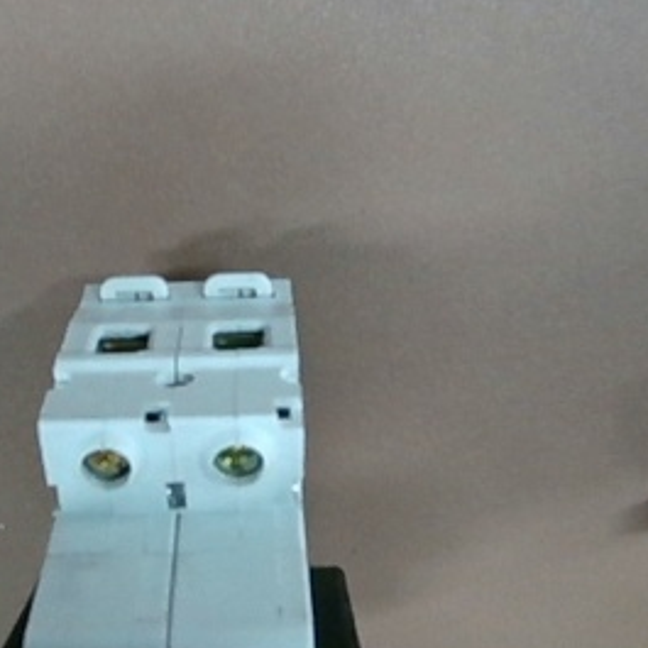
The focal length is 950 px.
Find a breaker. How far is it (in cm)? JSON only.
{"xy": [167, 636], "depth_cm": 11.4}
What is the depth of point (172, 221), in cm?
17.7
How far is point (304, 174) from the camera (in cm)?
17.6
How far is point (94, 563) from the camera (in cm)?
12.4
